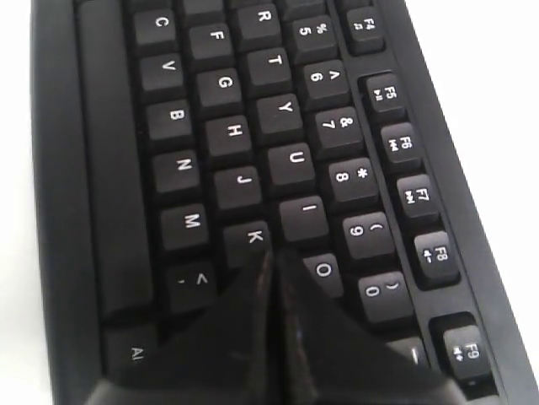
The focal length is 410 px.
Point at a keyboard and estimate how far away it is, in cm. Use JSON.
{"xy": [211, 143], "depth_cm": 14.1}
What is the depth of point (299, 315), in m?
0.080
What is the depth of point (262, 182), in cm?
13.9
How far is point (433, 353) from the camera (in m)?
0.124
